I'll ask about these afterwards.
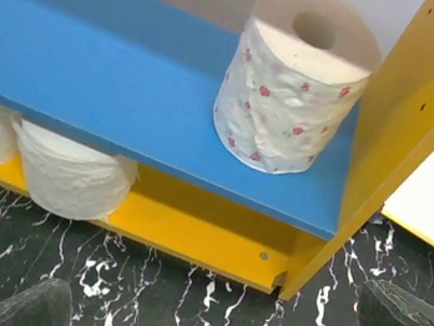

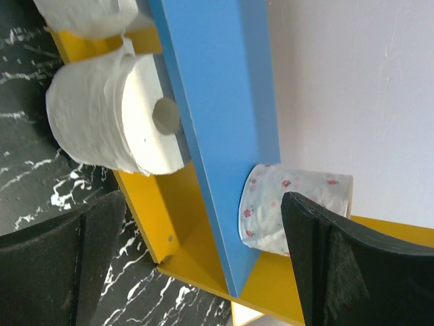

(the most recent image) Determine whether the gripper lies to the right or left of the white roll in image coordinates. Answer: right
